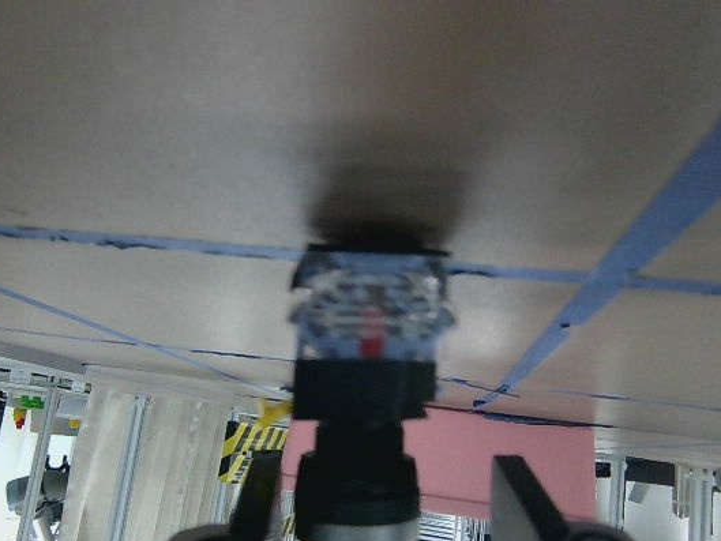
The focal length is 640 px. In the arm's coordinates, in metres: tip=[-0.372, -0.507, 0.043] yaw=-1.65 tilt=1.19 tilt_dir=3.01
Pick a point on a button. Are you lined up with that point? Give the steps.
Button: at (364, 408)
Where the gripper would land if it went straight down: (413, 266)
Offset right in the image ≈ -0.008 m
Offset up in the image ≈ 0.016 m (measured parallel to the ground, though from here the point appears below the landing spot)
Image right, in the arm's axes = (cos(yaw), sin(yaw)) = (cos(-1.65), sin(-1.65)) = (-0.079, -0.997)
Image up, in the arm's axes = (-sin(yaw), cos(yaw)) = (0.997, -0.079)
Move = offset right * image right + offset up * image up = -0.008 * (-0.079, -0.997) + 0.016 * (0.997, -0.079) = (0.017, 0.007) m
Goal = tip + move = (-0.372, -0.507) + (0.017, 0.007) = (-0.355, -0.500) m
Distance to move = sqrt(0.017^2 + 0.007^2) = 0.018 m
Lined up (within 0.02 m)? 0.018 < 0.02, so yes
